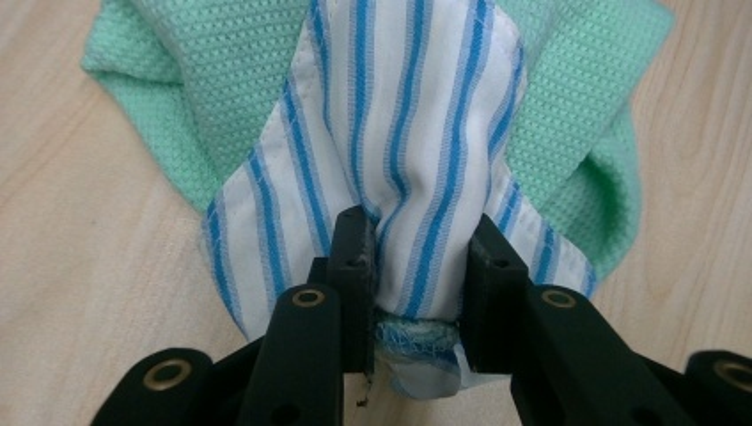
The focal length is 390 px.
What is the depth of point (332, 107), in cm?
9.1
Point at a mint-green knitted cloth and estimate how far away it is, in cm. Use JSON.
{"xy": [187, 57], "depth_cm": 9.7}
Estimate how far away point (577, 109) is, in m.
0.104
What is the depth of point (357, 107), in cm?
8.8
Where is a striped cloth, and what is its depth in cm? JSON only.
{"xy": [385, 132], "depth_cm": 8.6}
